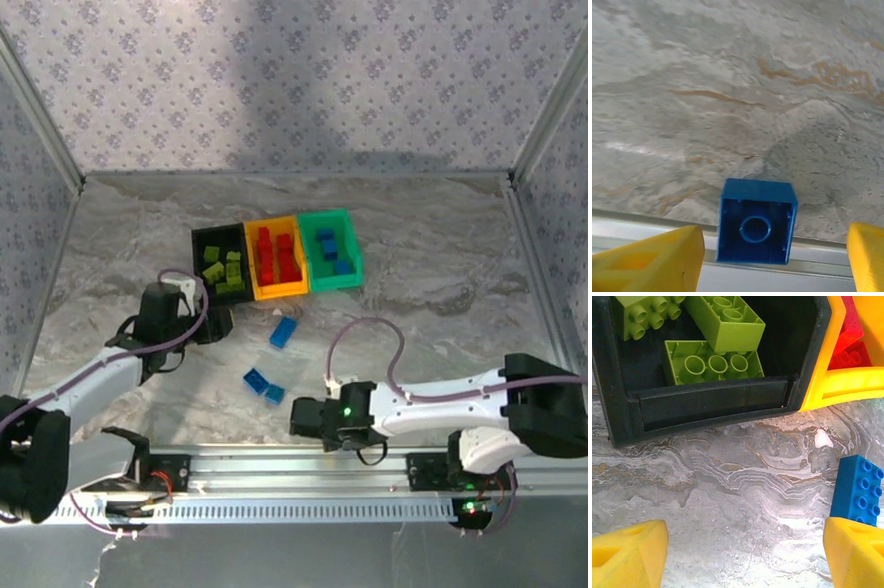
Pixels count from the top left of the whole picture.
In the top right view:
Getting the TCP in line with the aluminium rail at [833, 283] takes 0.03 metres to the right and 0.06 metres down.
Along the tool axis, the aluminium rail at [833, 283] sits beyond the tool tip by 0.02 metres.
Lining my fingers up with the small blue lego at [756, 220] takes a sideways move of 0.01 metres to the left.
